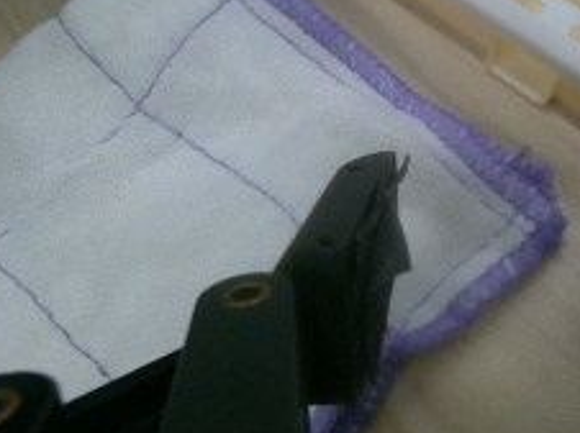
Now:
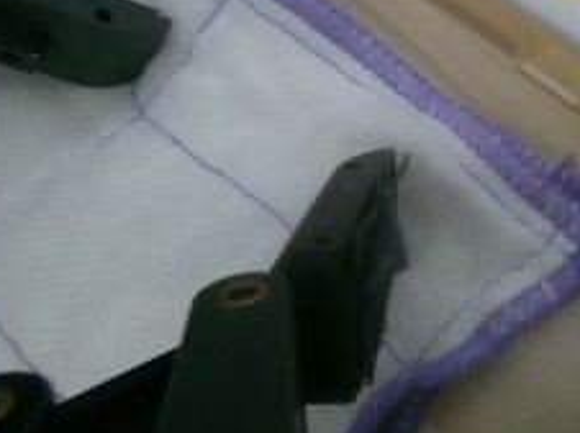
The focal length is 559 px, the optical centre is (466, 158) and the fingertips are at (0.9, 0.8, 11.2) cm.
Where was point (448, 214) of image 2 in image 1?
[421, 199]
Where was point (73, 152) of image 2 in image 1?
[92, 145]
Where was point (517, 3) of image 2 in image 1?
[485, 14]
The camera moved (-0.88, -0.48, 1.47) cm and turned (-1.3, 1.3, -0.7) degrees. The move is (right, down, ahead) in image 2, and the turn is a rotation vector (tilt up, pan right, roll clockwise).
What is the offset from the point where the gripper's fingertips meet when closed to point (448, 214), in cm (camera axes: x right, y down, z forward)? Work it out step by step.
In image 1: (421, 199)
Lens distortion: small
Without the rotation = (421, 199) rotated by (1.3, -1.3, 0.7) degrees = (408, 186)
Shift in x = 408 - 448 = -40 px
Pixels from centre = 408 - 466 = -58 px
Depth = (focal length * move right - pixels from centre * move ahead) / shift = (559 * (-0.88) - (-58) * 1.47) / (-40) = (-491.92 - (-85.26)) / (-40) = -406.66 / (-40) = 10.2 cm
Right of the camera = (x - centre x) * depth / focal length = (448 - 466) * 10.2 / 559 = -0.3 cm
Down from the camera = (y - centre y) * depth / focal length = (214 - 158) * 10.2 / 559 = 1.0 cm
From the fingertips = (right, down, depth) - fingertips = (-0.3, 1.0, 10.2) - (0.9, 0.8, 11.2) = (-1.2, 0.2, -1.0) cm
Between the fingers? yes
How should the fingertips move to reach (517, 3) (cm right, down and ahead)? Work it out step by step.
In image 1: (485, 14)
Lens distortion: small
Without the rotation = (485, 14) rotated by (1.3, -1.3, 0.7) degrees = (474, 1)
Shift in x = 474 - 517 = -43 px
Pixels from centre = 474 - 466 = 8 px
Depth = (focal length * move right - pixels from centre * move ahead) / shift = (559 * (-0.88) - 8 * 1.47) / (-43) = (-491.92 - 11.76) / (-43) = -503.68 / (-43) = 11.7 cm
Right of the camera = (x - centre x) * depth / focal length = (517 - 466) * 11.7 / 559 = 1.1 cm
Down from the camera = (y - centre y) * depth / focal length = (3 - 158) * 11.7 / 559 = -3.2 cm
From the fingertips = (right, down, depth) - fingertips = (1.1, -3.2, 11.7) - (0.9, 0.8, 11.2) = (0.2, -4.0, 0.5) cm
Between the fingers? no
